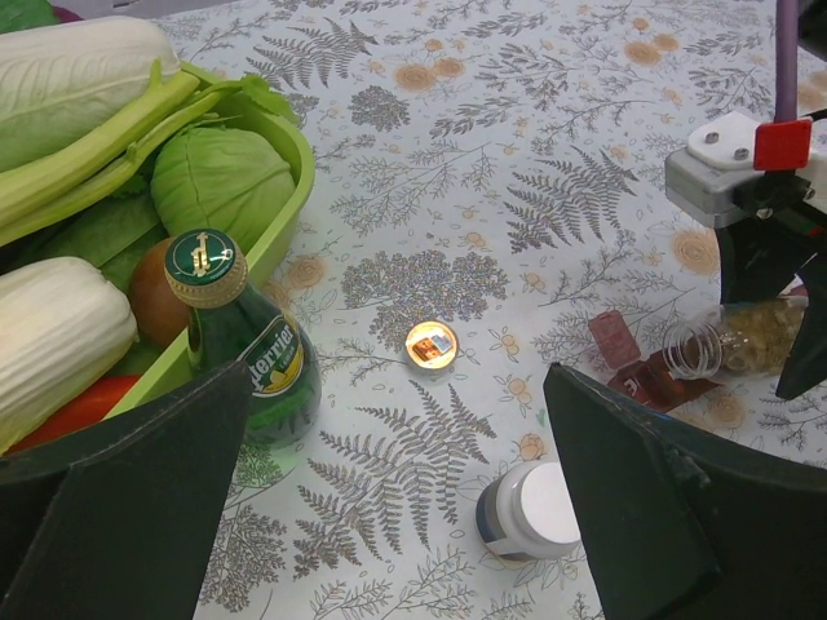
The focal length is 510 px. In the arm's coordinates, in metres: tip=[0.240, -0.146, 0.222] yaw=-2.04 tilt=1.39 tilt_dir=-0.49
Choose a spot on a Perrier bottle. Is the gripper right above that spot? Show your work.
Perrier bottle: at (237, 323)
Where the gripper would land: (370, 497)
Gap right in the picture ≈ -0.063 m
Gap up in the picture ≈ 0.042 m
Picture right, in the arm's axes = (cos(yaw), sin(yaw)) = (cos(-2.04), sin(-2.04)) = (-0.452, -0.892)
Picture up, in the arm's axes = (-sin(yaw), cos(yaw)) = (0.892, -0.452)
Move = gap right × picture right + gap up × picture up = -0.063 × (-0.452, -0.892) + 0.042 × (0.892, -0.452) = (0.066, 0.037) m
New position = tip + move = (0.240, -0.146) + (0.066, 0.037) = (0.306, -0.109) m
Length of the move = √(0.066² + 0.037²) = 0.076 m
Lined up (within 0.02 m)? 0.076 ≥ 0.02, so no
